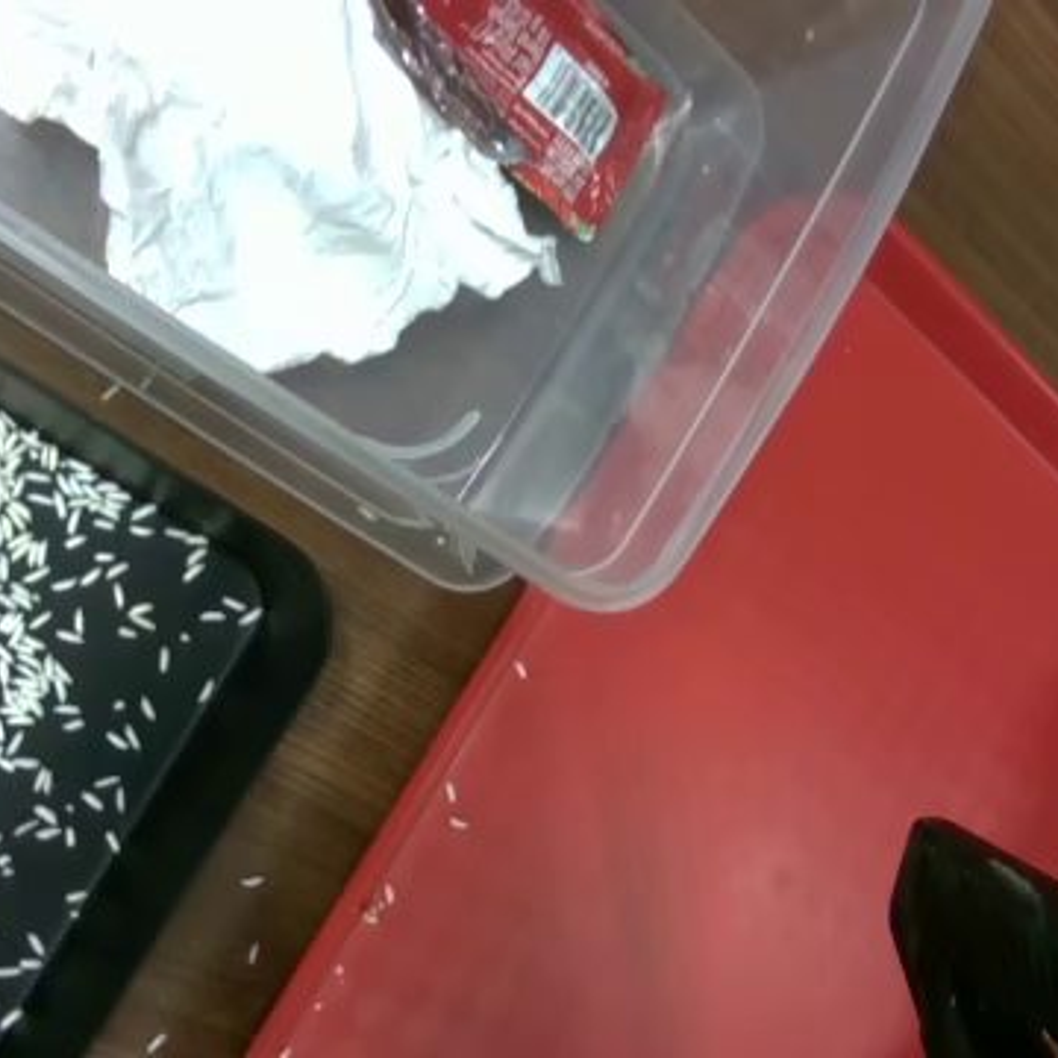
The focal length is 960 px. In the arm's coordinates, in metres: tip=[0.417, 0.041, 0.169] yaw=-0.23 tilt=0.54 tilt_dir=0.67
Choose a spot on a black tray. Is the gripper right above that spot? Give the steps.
Black tray: pixel (245, 662)
Spot straight below the gripper: (209, 628)
Gap right in the image ≈ 0.010 m
Gap up in the image ≈ -0.010 m
Image right, in the arm's axes = (cos(yaw), sin(yaw)) = (cos(-0.23), sin(-0.23)) = (0.974, -0.228)
Image up, in the arm's axes = (-sin(yaw), cos(yaw)) = (0.228, 0.974)
Move = gap right · image right + gap up · image up = 0.010 · (0.974, -0.228) + (-0.010) · (0.228, 0.974) = (0.007, -0.012) m
New position = tip + move = (0.417, 0.041) + (0.007, -0.012) = (0.424, 0.029) m
Distance to move = √(0.007² + (-0.012)²) = 0.014 m
Lined up (within 0.02 m)? 0.014 < 0.02, so yes
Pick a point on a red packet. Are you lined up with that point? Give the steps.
Red packet: pixel (545, 57)
Spot straight below the gripper: (209, 628)
Gap right in the image ≈ 0.088 m
Gap up in the image ≈ 0.158 m
Image right, in the arm's axes = (cos(yaw), sin(yaw)) = (cos(-0.23), sin(-0.23)) = (0.974, -0.228)
Image up, in the arm's axes = (-sin(yaw), cos(yaw)) = (0.228, 0.974)
Move = gap right · image right + gap up · image up = 0.088 · (0.974, -0.228) + 0.158 · (0.228, 0.974) = (0.122, 0.134) m
New position = tip + move = (0.417, 0.041) + (0.122, 0.134) = (0.539, 0.175) m
Distance to move = √(0.122² + 0.134²) = 0.181 m
Lined up (within 0.02 m)? 0.181 ≥ 0.02, so no
